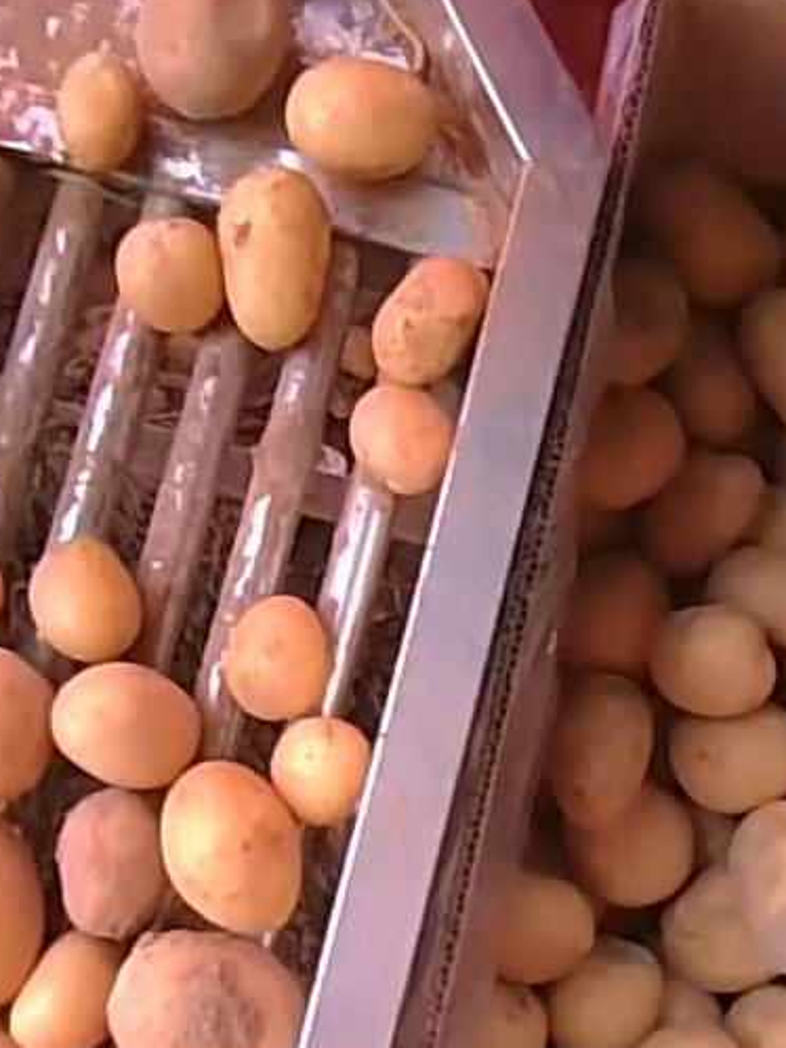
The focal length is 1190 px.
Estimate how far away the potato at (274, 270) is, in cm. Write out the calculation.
Edges: (273, 165), (273, 353)
Real size: about 6.1 cm
Size in the image = 353 - 165 = 188 px
Depth = focal length * real size / size in the image = 1190 * 6.1 / 188 = 38.6 cm
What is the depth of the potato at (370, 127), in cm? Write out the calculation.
Edges: (283, 117), (439, 117)
Real size: about 5.1 cm
Size in the image = 439 - 283 = 156 px
Depth = focal length * real size / size in the image = 1190 * 5.1 / 156 = 38.9 cm
